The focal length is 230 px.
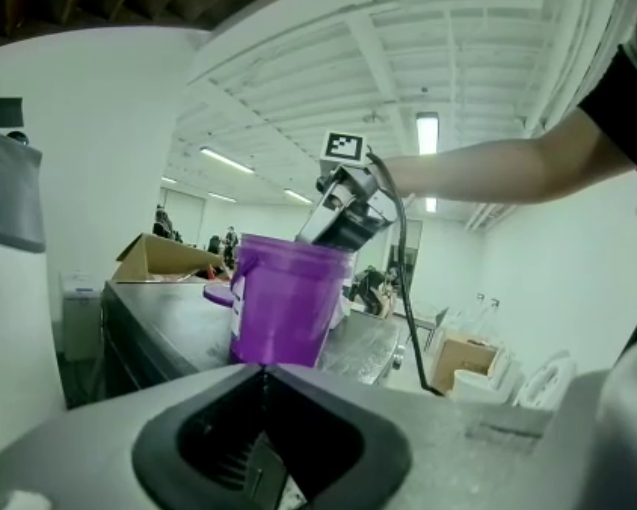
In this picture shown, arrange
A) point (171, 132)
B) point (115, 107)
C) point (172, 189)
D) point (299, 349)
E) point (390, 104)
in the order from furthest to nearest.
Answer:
1. point (172, 189)
2. point (390, 104)
3. point (171, 132)
4. point (115, 107)
5. point (299, 349)

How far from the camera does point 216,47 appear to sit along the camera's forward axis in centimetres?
118.0

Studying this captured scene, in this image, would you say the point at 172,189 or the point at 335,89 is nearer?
the point at 335,89

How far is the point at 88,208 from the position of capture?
851 mm

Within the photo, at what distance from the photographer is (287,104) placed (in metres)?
2.309

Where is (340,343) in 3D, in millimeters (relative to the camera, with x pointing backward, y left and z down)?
(-421, -45, 164)

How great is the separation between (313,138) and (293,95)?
0.968 metres

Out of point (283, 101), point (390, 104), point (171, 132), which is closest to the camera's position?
point (171, 132)

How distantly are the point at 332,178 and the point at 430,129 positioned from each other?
2056 mm

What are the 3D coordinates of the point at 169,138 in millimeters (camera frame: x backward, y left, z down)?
(-1248, 994, -836)

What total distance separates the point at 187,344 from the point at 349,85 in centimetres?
243.2

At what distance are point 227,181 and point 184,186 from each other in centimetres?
85.0

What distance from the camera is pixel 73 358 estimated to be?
55.1cm

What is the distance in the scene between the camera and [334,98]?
7.032 ft

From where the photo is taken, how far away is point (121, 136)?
918 millimetres

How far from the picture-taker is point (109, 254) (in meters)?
1.038

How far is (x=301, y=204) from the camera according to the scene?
4.530 metres

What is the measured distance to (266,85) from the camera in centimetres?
195.5

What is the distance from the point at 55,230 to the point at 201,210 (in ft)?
12.283

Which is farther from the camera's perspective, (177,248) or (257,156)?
(257,156)

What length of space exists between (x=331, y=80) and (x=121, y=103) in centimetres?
178.1

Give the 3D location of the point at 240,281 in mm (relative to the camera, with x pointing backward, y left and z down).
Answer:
(-273, 96, 34)

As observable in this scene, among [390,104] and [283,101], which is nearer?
[390,104]
